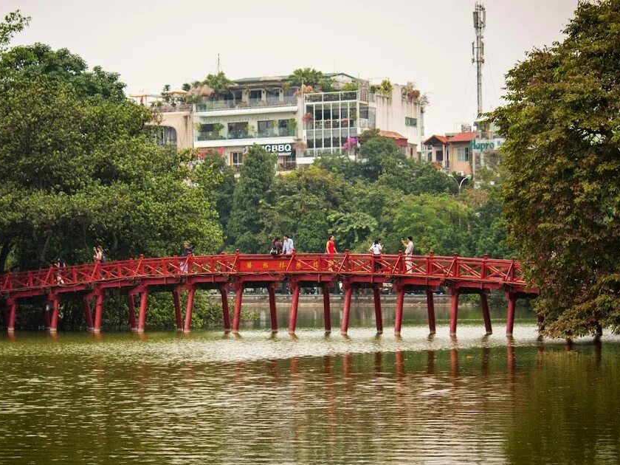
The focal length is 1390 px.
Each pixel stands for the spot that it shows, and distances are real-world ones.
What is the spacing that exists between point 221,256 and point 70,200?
7.24 m

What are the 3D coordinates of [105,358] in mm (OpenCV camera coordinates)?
(-5981, 3689, 40465)

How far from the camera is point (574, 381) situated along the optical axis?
104 ft

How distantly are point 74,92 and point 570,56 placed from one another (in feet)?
93.1

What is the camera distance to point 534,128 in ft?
142

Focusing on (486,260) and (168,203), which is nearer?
(486,260)

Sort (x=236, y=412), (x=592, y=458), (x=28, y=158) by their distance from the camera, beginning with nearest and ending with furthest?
(x=592, y=458) → (x=236, y=412) → (x=28, y=158)

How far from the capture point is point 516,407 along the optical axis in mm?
26834

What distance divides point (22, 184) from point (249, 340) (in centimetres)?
1511

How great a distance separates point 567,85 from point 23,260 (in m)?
30.0

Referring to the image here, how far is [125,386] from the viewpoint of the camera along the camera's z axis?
1250 inches

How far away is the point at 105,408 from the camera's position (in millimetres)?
27562

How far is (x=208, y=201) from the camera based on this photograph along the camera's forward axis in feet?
216

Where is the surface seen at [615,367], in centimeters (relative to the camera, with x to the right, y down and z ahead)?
(766, 338, 3503)

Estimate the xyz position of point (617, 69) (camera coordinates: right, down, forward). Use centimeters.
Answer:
(915, -484, 4154)

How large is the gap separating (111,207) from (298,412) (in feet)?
106

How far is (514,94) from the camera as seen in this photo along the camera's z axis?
47.7 m

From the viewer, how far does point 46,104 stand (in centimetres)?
5857

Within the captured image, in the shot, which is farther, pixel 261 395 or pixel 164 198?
pixel 164 198

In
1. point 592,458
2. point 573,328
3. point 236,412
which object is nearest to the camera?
point 592,458

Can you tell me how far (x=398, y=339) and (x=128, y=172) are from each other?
16635mm

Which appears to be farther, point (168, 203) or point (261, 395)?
point (168, 203)

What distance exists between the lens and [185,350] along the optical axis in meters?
43.7
